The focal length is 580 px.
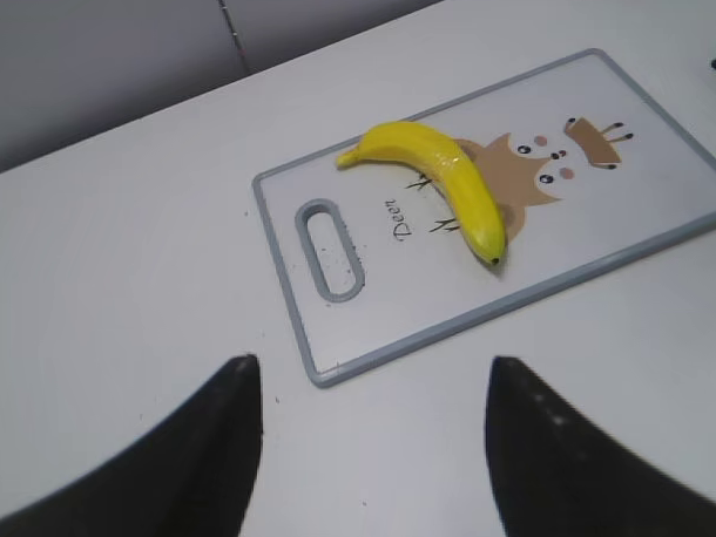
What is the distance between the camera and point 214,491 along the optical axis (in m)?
0.091

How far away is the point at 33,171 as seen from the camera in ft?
2.076

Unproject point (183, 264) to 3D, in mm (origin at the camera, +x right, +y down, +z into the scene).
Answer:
(-156, -4, 520)

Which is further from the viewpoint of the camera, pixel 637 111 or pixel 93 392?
pixel 637 111

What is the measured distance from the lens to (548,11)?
2.041 feet

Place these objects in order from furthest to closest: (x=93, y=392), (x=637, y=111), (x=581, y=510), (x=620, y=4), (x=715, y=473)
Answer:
(x=620, y=4), (x=637, y=111), (x=93, y=392), (x=715, y=473), (x=581, y=510)

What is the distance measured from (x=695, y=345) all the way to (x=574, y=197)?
0.143 metres

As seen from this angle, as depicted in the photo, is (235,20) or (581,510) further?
(235,20)

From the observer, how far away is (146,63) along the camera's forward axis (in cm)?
64.5

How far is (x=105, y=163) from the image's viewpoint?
0.618m

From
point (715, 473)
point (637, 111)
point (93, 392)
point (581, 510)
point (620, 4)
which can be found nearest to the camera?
point (581, 510)

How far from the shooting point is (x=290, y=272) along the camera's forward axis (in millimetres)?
488

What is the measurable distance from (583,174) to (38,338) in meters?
0.487

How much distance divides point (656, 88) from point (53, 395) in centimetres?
58.8

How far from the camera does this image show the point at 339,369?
0.426 metres

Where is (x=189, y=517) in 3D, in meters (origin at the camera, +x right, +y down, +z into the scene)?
(-0.023, 0.033, 0.080)

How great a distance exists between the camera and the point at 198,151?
0.600m

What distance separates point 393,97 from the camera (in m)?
0.591

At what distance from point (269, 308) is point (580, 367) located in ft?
0.788

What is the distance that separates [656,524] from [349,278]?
0.410m

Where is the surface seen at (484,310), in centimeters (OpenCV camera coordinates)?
(9.4, 3.1, 43.2)

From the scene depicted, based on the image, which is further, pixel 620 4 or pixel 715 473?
pixel 620 4

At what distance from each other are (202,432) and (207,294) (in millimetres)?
421
